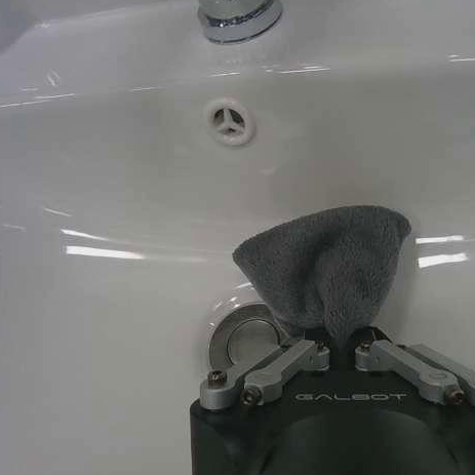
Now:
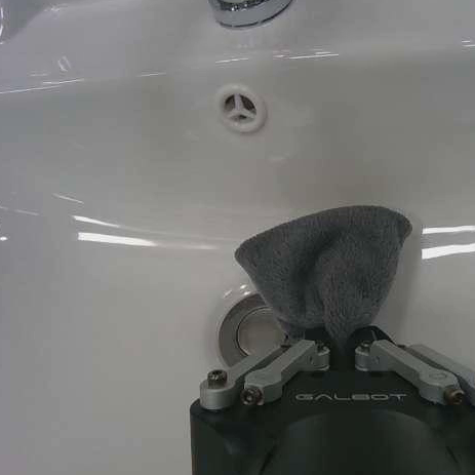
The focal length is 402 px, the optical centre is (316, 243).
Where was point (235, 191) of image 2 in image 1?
[226, 203]
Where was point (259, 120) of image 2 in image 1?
[248, 133]
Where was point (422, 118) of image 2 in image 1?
[409, 130]
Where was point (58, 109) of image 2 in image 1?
[49, 123]
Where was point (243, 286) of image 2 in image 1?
[233, 299]
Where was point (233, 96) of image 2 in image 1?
[222, 110]
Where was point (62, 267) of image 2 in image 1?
[52, 281]
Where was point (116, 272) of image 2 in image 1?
[107, 285]
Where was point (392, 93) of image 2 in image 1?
[379, 106]
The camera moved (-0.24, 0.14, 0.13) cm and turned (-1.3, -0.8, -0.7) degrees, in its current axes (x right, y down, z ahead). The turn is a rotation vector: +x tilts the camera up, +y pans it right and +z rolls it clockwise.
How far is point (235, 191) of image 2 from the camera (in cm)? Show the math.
Same point in image 1: (226, 203)
Lens distortion: small
Without the rotation = (226, 203) rotated by (1.3, 0.8, 0.7) degrees = (232, 193)
Parallax in x = 232 - 235 = -3 px, too small to triangulate
Estimated depth: about 26.1 cm
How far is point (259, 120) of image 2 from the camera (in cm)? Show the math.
Same point in image 1: (248, 133)
Lens distortion: small
Without the rotation = (248, 133) rotated by (1.3, 0.8, 0.7) degrees = (255, 123)
Parallax in x = 255 - 259 = -4 px, too small to triangulate
Estimated depth: about 22.3 cm
